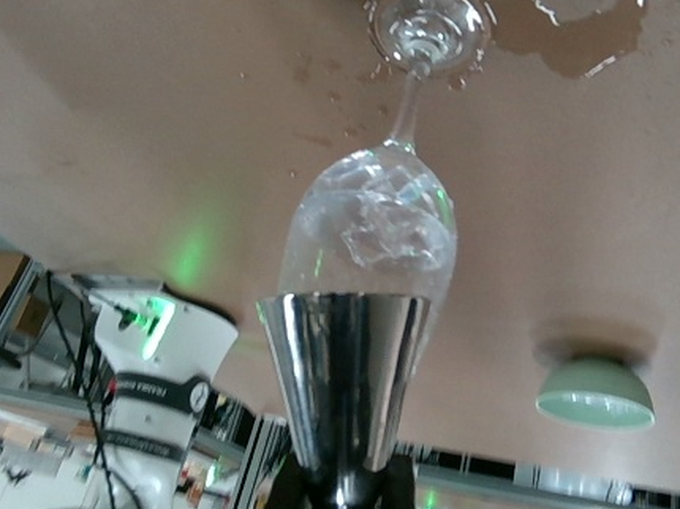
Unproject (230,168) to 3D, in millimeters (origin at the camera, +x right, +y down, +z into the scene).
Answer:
(-92, -72, 529)

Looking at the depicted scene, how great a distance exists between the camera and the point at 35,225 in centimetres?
75.6

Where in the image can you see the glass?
(372, 222)

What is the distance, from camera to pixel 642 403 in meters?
0.65

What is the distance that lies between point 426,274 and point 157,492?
0.66 m

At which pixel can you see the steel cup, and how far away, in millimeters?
(343,370), 132 millimeters

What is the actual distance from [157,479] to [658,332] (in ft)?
2.04

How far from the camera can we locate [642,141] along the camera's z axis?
37.3 centimetres

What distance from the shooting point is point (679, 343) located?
60.2 cm

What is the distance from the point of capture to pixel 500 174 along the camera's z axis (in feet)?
1.44

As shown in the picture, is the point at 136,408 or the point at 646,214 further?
the point at 136,408

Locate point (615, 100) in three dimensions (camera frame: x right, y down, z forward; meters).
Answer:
(0.161, -0.090, 0.350)

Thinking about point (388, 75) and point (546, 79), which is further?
point (388, 75)

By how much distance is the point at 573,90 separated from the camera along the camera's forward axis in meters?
0.35

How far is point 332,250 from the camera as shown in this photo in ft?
0.87

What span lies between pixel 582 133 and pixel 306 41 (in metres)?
0.18

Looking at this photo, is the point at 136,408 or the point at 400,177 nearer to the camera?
the point at 400,177

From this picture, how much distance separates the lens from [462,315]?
67.8 cm

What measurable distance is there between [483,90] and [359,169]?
14.4 centimetres
